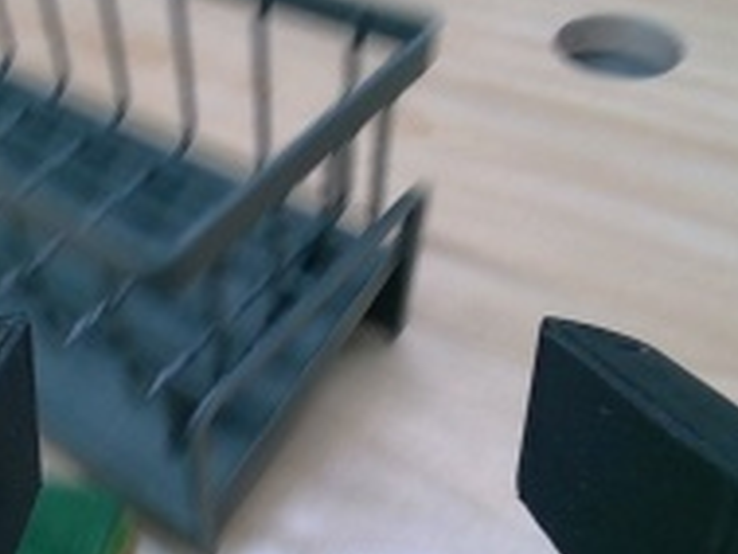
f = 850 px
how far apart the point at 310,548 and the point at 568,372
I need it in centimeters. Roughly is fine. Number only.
13
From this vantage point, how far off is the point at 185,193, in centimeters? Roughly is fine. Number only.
26
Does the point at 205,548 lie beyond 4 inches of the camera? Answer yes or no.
yes
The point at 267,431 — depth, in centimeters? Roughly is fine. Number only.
22
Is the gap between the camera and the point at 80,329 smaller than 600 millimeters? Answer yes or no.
yes
